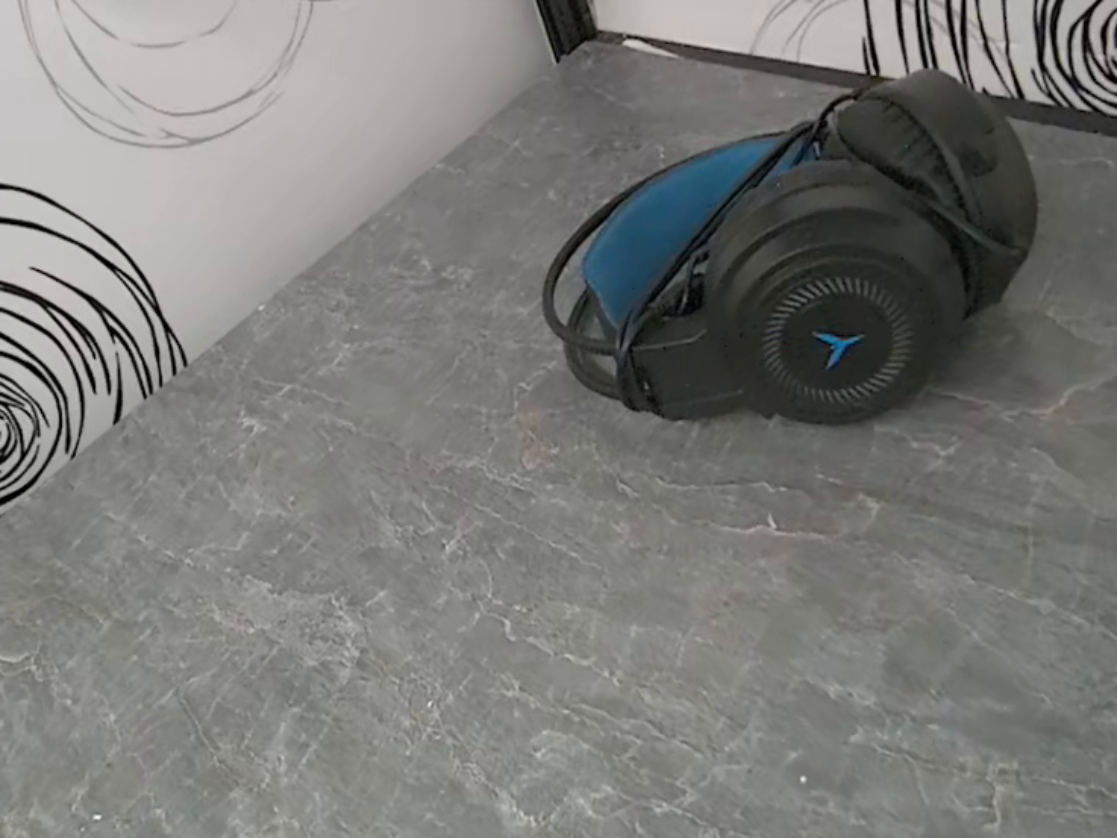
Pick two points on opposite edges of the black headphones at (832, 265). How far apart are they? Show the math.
Physical size ≈ 21.3 cm
Edges: (572, 370), (1032, 186)
Size in the image = √((1032 − 572)² + (370 − 186)²) = 495 px
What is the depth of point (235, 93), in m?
0.726
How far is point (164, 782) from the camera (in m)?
0.456
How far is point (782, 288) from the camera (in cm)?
39.2
